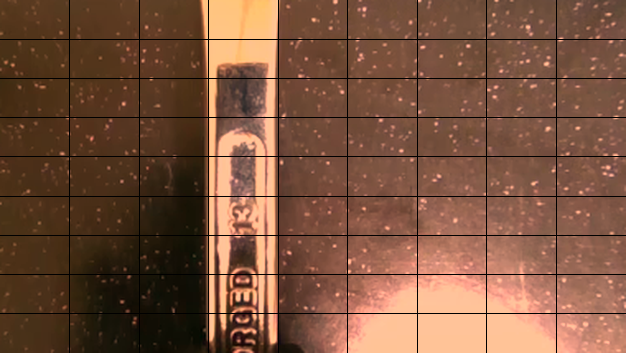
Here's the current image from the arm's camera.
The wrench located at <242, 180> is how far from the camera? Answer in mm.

96 mm

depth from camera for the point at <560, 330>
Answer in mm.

111 mm

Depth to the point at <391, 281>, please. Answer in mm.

106 mm

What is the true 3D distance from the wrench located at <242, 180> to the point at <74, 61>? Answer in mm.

40 mm

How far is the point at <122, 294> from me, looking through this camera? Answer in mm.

97 mm

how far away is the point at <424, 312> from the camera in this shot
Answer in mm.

107 mm

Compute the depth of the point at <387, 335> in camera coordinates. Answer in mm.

105 mm

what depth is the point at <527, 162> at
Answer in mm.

112 mm

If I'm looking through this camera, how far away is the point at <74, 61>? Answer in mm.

97 mm

